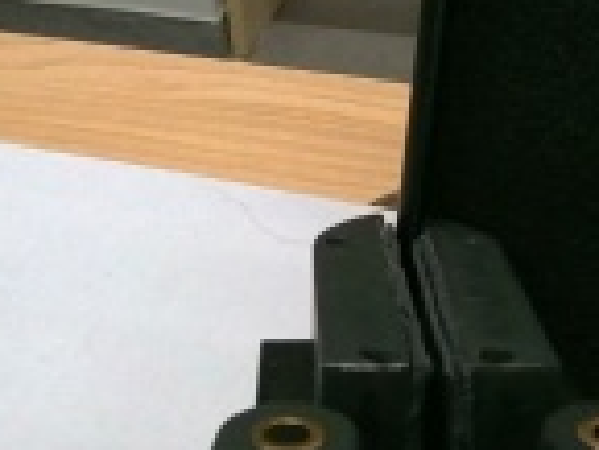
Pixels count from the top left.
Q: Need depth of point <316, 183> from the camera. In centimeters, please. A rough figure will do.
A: About 30 centimeters.
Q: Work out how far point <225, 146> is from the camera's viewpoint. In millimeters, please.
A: Point <225, 146> sits about 318 millimeters away.
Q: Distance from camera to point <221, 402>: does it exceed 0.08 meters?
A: Yes
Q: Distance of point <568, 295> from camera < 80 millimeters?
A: No
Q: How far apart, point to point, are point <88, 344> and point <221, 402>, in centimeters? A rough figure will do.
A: Approximately 4 centimeters.
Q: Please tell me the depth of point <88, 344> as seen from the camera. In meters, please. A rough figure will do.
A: Estimated at 0.23 meters.
